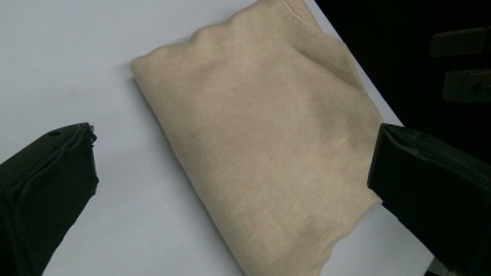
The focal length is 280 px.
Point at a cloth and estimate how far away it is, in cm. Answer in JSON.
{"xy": [265, 110], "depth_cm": 26.4}
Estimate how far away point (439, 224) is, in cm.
6.9
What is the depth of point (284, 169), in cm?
25.3
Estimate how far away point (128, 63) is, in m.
0.279
